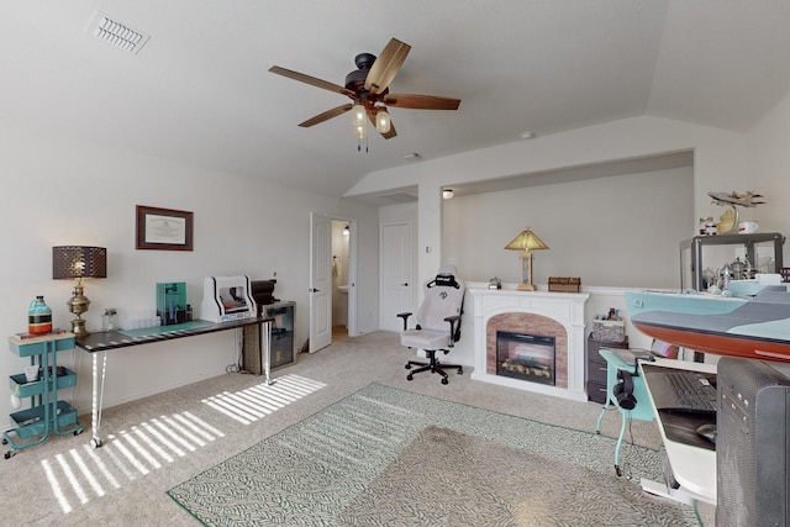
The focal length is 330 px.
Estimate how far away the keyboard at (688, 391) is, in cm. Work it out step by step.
Opposite edges: (659, 408), (715, 408)
Physical size ≈ 22.3 cm
Size in the image = 715 - 659 = 56 px
Depth = focal length * physical size / size in the image = 330 * 22.3 / 56 = 131.4 cm
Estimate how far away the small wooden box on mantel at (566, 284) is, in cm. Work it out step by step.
Opposite edges: (547, 284), (581, 285)
Physical size ≈ 35.3 cm
Size in the image = sqrt((581 - 547)^2 + (285 - 284)^2) = 34 px
Depth = focal length * physical size / size in the image = 330 * 35.3 / 34 = 342.6 cm
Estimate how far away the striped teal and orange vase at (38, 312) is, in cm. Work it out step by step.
Opposite edges: (40, 295), (40, 335)
Physical size ≈ 30.3 cm
Size in the image = 335 - 295 = 40 px
Depth = focal length * physical size / size in the image = 330 * 30.3 / 40 = 250.0 cm
